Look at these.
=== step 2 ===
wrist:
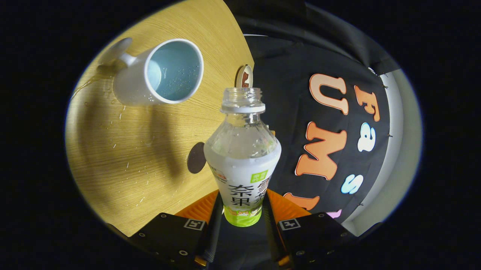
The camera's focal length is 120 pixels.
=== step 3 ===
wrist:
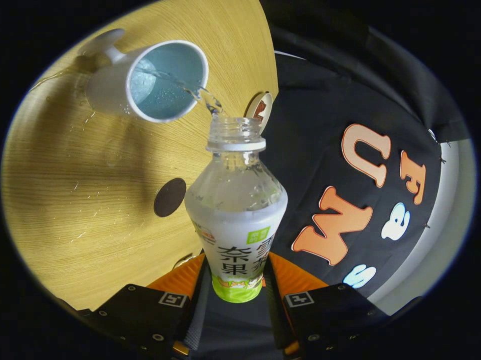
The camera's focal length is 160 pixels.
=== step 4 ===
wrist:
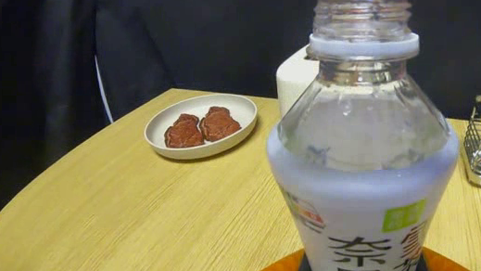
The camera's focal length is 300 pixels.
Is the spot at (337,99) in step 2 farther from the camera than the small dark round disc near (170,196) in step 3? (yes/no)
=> yes
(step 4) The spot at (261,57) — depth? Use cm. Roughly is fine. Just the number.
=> 62
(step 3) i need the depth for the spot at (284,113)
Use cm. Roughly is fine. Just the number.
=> 72
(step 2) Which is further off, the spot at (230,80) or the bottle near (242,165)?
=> spot at (230,80)
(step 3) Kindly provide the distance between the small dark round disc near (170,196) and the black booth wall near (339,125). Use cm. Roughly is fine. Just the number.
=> 81
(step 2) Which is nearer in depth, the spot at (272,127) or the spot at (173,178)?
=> spot at (173,178)
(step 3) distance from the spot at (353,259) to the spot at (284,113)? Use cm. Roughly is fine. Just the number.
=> 90
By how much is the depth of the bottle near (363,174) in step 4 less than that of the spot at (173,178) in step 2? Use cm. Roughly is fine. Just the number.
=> 19
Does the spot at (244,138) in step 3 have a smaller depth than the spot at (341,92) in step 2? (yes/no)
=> yes
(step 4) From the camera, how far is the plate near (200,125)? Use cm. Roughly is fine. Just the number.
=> 51
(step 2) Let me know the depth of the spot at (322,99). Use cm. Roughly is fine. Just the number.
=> 62
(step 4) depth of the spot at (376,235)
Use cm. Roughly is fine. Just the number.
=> 8
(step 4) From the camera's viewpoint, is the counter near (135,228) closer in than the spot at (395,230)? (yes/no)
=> no
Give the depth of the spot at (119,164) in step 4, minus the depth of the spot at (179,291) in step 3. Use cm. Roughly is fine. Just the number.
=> 41
